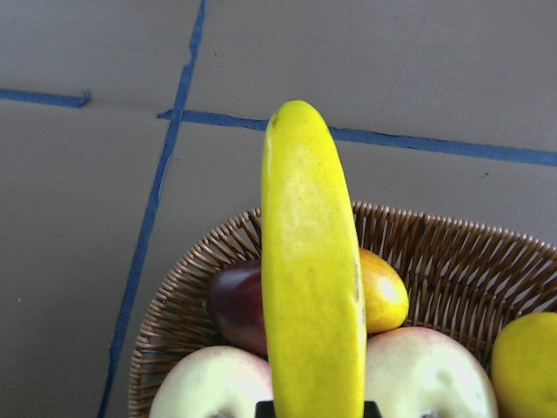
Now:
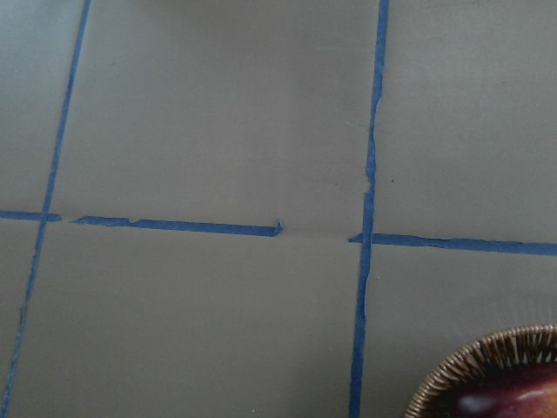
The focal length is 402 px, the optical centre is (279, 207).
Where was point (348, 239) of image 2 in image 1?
[156, 115]
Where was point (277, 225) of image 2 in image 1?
[83, 95]
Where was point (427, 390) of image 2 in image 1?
[187, 267]
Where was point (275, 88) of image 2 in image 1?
out of view
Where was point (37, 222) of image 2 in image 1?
out of view
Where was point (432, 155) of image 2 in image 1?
[261, 29]
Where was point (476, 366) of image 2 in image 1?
[251, 247]
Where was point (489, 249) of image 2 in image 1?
hidden
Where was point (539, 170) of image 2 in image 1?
[367, 52]
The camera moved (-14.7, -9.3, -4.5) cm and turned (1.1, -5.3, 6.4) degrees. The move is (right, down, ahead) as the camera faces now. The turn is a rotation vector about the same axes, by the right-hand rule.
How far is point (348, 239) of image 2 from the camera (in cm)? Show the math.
Same point in image 1: (156, 115)
Lens distortion: small
Corrected for the turn = (156, 115) rotated by (-1.1, 5.3, -6.4) degrees = (187, 137)
Disparity in x = 187 - 348 = -161 px
Pixels from centre = 187 - 279 = -92 px
Depth = (focal length × move right - pixels from centre × move ahead) / disparity = (402 × (-14.7) - (-92) × (-4.5)) / (-161) = (-5909.4 - 414) / (-161) = -6323.4 / (-161) = 39.3 cm
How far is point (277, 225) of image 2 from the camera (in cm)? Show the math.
Same point in image 1: (83, 95)
Lens distortion: small
Corrected for the turn = (83, 95) rotated by (-1.1, 5.3, -6.4) degrees = (118, 127)
Disparity in x = 118 - 277 = -159 px
Pixels from centre = 118 - 279 = -161 px
Depth = (focal length × move right - pixels from centre × move ahead) / disparity = (402 × (-14.7) - (-161) × (-4.5)) / (-159) = (-5909.4 - 724.5) / (-159) = -6633.9 / (-159) = 41.7 cm
